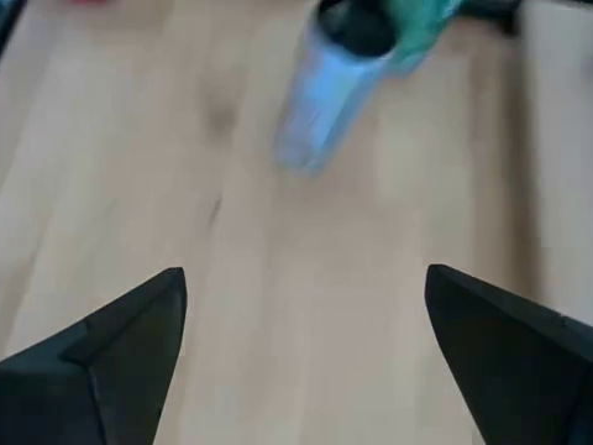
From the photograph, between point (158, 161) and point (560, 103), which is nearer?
point (158, 161)

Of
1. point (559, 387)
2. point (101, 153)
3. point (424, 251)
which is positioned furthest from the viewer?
point (424, 251)

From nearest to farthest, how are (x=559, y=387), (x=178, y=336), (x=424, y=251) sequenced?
(x=559, y=387) → (x=178, y=336) → (x=424, y=251)

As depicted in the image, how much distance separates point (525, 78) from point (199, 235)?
0.402m

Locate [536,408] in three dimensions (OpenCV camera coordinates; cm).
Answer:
(4.0, 3.2, 7.1)

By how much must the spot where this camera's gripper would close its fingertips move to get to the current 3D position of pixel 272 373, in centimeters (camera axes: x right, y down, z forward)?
(-2.1, 10.3, 21.1)

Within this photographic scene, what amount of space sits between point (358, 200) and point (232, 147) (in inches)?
5.07

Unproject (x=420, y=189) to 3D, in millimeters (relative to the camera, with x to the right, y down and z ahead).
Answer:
(119, -32, 399)

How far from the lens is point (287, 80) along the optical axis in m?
0.410

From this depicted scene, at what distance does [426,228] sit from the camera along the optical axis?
388mm

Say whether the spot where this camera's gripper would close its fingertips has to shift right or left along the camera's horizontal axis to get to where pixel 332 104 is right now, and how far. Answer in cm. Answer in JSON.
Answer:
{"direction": "right", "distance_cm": 2.3}

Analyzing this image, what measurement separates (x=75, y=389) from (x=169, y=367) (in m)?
0.039

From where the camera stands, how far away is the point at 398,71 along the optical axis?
43.2cm

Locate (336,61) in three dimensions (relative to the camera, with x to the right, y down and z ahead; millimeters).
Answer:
(24, -99, 249)

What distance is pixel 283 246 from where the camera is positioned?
0.355 metres

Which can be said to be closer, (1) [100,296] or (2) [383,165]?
(1) [100,296]

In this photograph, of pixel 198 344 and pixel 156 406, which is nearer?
pixel 156 406

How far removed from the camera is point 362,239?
14.63 inches

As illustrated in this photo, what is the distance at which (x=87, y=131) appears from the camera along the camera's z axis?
1.159 feet

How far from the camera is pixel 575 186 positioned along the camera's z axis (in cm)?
37.9

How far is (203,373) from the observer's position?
12.22 inches

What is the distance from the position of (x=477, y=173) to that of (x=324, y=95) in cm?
21.7

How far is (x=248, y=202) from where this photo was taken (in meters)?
0.362

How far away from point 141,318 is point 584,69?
1.648ft

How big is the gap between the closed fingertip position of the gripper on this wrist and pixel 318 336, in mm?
240

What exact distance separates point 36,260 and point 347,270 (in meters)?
0.263

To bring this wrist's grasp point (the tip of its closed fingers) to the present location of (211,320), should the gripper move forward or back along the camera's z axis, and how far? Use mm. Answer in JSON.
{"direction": "forward", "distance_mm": 214}
